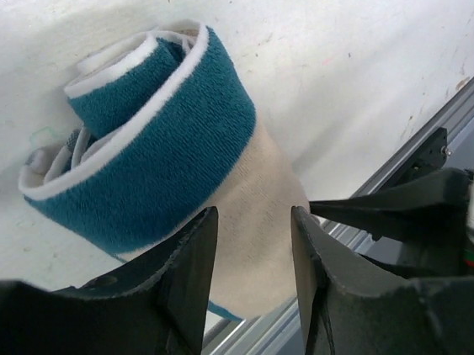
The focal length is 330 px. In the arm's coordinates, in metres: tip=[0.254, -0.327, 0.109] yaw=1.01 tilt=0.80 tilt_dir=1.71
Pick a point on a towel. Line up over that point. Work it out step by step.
Towel: at (173, 142)
Where the gripper would land: (223, 188)
Gap right in the picture ≈ -0.024 m
Gap up in the picture ≈ 0.031 m
Picture right, in the arm's axes = (cos(yaw), sin(yaw)) = (cos(1.01), sin(1.01)) = (0.532, 0.847)
Picture up, in the arm's axes = (-sin(yaw), cos(yaw)) = (-0.847, 0.532)
Move = gap right * picture right + gap up * picture up = -0.024 * (0.532, 0.847) + 0.031 * (-0.847, 0.532) = (-0.039, -0.004) m
Target = tip + move = (0.254, -0.327) + (-0.039, -0.004) = (0.215, -0.331) m
Length of the move = sqrt((-0.039)^2 + (-0.004)^2) = 0.039 m
Lined up before moving (within 0.02 m)? 0.039 >= 0.02, so no
